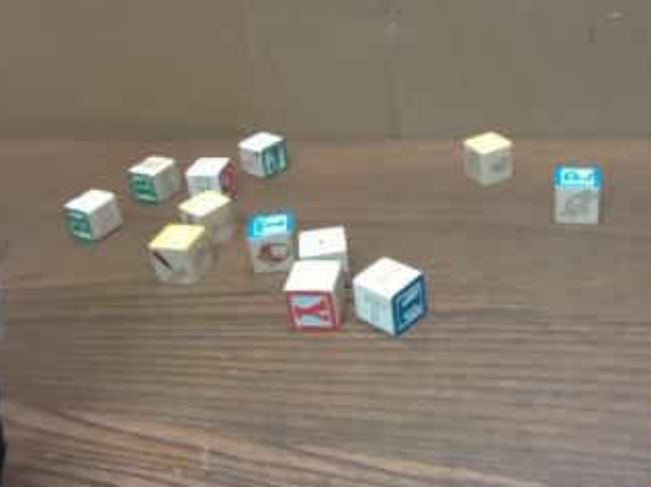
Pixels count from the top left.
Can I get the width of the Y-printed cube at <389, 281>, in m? Approximately 0.041 meters.
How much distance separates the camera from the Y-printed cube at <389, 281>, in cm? I'd say 38.7 centimeters.
